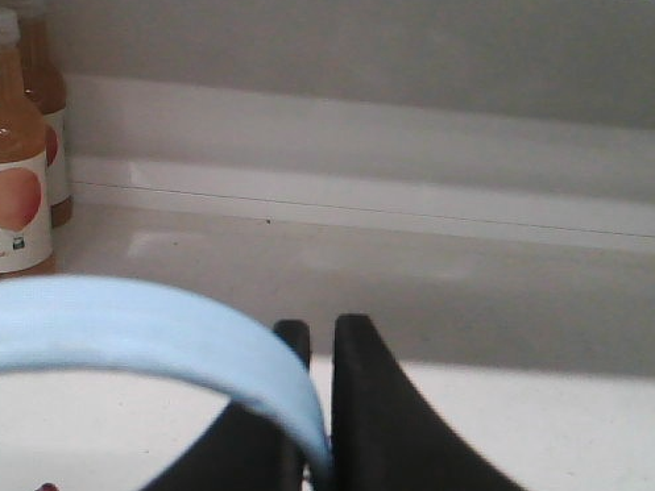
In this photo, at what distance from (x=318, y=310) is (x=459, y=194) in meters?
0.200

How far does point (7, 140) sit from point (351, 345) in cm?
37.7

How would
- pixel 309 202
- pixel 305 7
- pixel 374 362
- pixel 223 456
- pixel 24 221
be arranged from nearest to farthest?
pixel 223 456
pixel 374 362
pixel 24 221
pixel 305 7
pixel 309 202

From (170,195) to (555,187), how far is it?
0.363 m

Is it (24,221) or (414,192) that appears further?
(414,192)

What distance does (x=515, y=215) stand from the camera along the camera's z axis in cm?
63.3

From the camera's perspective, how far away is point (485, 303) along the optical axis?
1.773ft

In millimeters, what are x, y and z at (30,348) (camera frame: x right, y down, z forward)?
(-37, 13, 84)

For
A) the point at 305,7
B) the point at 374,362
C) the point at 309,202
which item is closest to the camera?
the point at 374,362

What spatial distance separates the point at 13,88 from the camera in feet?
1.350

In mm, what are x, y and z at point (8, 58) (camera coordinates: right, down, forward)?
(-200, -118, 403)

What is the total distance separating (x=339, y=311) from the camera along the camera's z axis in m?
0.507

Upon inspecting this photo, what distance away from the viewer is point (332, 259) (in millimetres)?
571

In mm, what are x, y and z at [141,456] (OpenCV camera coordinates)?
(-102, 116, 370)

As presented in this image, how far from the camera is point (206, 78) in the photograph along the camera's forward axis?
0.553m

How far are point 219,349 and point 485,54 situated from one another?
51.7 centimetres

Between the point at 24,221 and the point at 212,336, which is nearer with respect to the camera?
the point at 212,336

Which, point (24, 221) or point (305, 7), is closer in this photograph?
point (24, 221)

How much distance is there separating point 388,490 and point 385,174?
546 mm

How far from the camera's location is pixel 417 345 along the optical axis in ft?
1.575

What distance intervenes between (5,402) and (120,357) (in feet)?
1.177

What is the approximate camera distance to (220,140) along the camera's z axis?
57.9 centimetres

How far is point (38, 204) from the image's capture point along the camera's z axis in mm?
441
